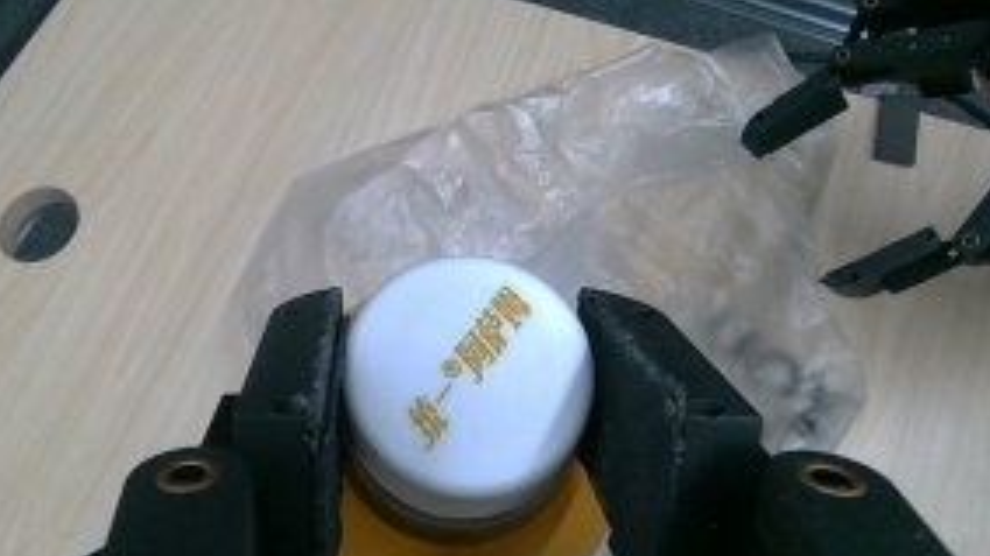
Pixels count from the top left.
true width of the white cap:
2.9 cm
closer to camera (the plastic bag at (592, 180) vs the bottle):
the bottle
depth of the white cap:
9.1 cm
